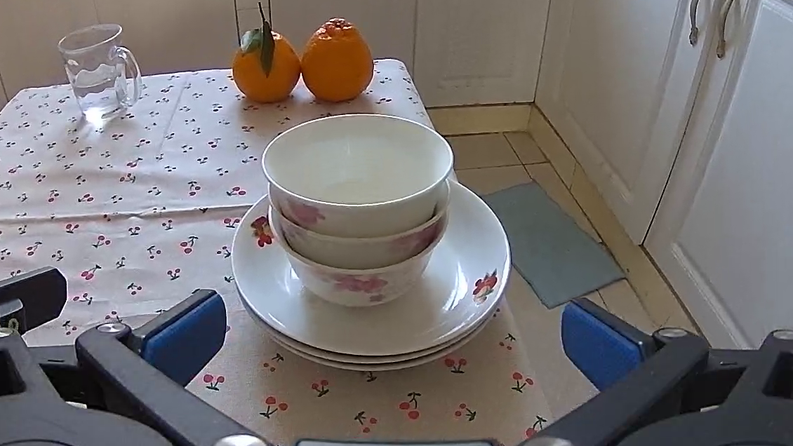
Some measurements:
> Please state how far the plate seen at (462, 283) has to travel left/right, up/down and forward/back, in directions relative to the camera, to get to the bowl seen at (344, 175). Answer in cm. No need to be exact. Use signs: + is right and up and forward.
-8, +7, -2
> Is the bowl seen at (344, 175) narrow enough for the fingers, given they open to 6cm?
No.
